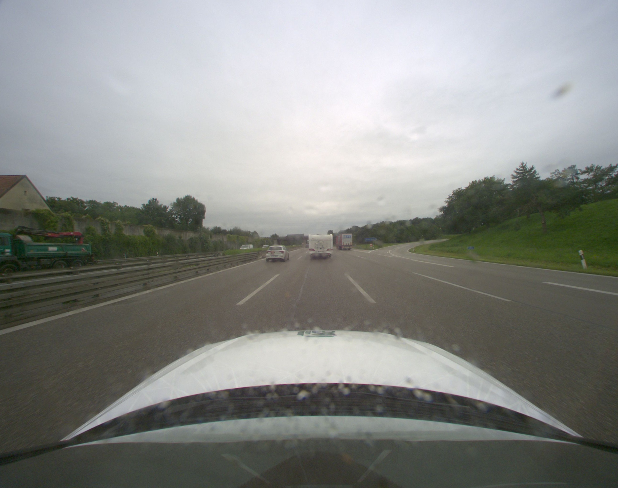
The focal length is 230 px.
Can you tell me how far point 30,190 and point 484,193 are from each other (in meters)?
72.8

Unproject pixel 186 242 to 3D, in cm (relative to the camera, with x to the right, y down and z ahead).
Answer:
(-3135, 4, 5701)

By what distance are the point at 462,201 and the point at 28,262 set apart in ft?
203

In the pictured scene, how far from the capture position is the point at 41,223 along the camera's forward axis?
83.8 feet

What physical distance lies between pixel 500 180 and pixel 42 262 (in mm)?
63615

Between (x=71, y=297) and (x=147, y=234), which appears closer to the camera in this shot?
(x=71, y=297)

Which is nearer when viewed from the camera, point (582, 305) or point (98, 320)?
point (98, 320)

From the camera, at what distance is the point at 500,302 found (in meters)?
5.82

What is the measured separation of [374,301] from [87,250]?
27408 mm

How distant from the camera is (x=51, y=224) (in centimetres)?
2584

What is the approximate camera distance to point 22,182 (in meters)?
29.8

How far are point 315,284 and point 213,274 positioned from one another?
6322mm

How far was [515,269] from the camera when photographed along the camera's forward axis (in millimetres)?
12430

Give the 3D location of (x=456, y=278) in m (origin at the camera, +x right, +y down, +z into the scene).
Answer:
(6.02, 1.49, 9.73)

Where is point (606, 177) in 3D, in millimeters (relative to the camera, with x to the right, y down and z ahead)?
(46140, -10033, 36330)

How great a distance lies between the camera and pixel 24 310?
17.3ft

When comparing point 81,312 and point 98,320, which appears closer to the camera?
point 98,320

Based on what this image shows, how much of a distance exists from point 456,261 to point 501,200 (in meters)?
30.7

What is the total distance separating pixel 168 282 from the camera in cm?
997

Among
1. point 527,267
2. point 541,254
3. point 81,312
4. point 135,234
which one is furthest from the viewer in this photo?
point 135,234

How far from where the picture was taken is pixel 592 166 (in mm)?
36532

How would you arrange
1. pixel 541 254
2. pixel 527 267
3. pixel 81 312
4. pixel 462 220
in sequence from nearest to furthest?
pixel 81 312 < pixel 527 267 < pixel 541 254 < pixel 462 220

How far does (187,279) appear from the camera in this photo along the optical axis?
410 inches
